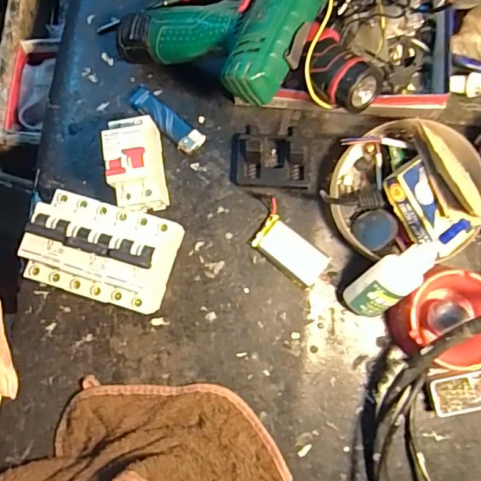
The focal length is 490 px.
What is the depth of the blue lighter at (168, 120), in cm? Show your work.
Edges: (132, 93), (199, 148)
Physical span ≈ 8.3 cm
Span in pixels = √((199 - 132)² + (148 - 93)²) = 87 px
Depth = focal length × physical span / span in pixels = 490 × 8.3 / 87 = 46.7 cm
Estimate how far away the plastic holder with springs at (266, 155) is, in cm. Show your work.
Edges: (231, 159), (307, 159)
Physical span ≈ 7.0 cm
Span in pixels = 307 - 231 = 76 px
Depth = focal length × physical span / span in pixels = 490 × 7.0 / 76 = 45.1 cm
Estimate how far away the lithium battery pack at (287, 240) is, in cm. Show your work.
Edges: (263, 222), (325, 271)
Physical span ≈ 7.1 cm
Span in pixels = √((325 - 263)² + (271 - 222)²) = 79 px
Depth = focal length × physical span / span in pixels = 490 × 7.1 / 79 = 44.0 cm
